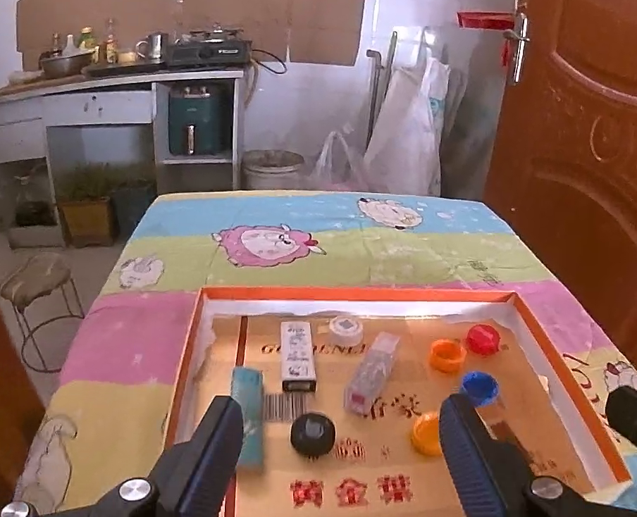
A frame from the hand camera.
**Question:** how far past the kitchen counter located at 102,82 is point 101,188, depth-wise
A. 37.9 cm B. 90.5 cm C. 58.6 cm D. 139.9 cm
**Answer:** A

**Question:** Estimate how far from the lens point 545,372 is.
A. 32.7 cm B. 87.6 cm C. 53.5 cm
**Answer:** A

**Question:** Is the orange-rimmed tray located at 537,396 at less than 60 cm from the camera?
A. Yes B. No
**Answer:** A

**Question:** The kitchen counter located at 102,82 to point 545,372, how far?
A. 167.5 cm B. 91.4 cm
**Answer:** A

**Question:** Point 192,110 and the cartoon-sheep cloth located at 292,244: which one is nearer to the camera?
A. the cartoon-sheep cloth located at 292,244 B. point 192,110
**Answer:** A

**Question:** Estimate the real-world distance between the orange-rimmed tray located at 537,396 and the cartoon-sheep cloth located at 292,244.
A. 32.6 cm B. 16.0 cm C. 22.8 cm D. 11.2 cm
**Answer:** A

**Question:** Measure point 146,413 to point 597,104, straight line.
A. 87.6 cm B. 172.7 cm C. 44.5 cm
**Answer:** A

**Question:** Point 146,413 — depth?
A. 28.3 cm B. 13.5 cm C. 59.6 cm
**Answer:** A

